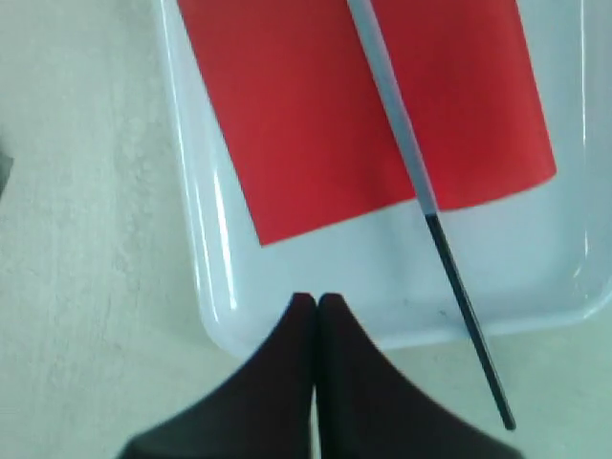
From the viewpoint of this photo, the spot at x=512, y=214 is 23.3 cm away.
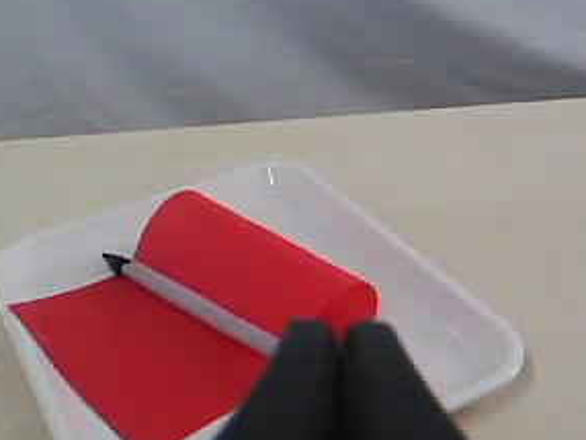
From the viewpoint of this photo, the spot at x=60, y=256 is 59.8 cm away.
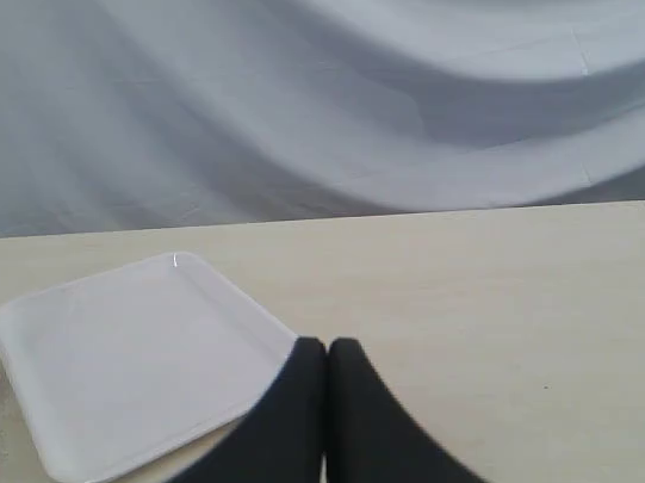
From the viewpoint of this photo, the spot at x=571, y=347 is 48.6 cm away.
